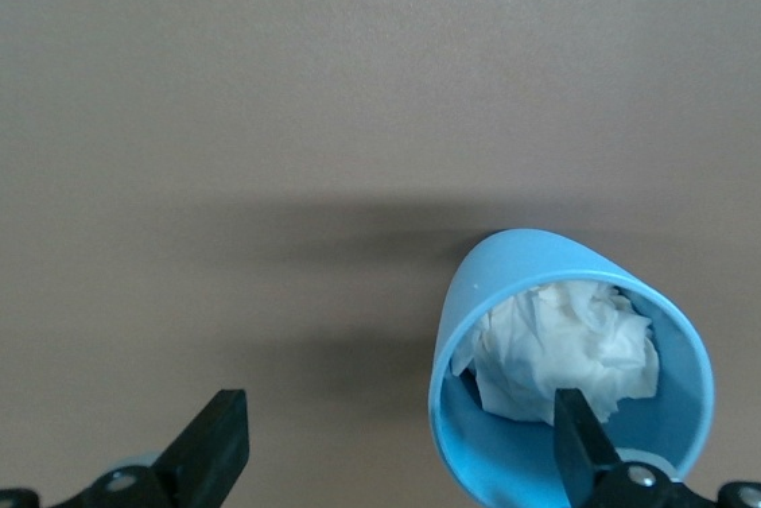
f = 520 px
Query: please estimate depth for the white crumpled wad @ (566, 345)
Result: 176mm.
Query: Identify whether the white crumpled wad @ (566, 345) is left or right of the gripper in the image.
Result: Right.
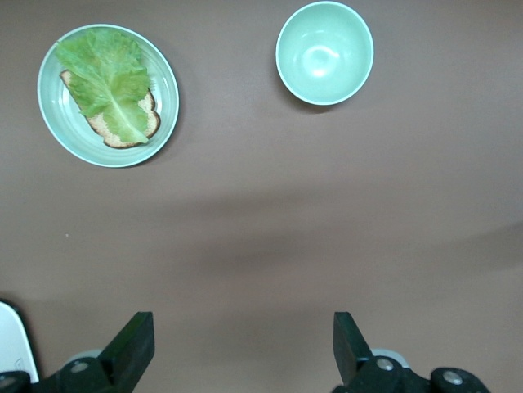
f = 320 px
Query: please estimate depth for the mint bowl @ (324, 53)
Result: 470mm.
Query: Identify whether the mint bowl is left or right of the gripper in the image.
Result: Right.
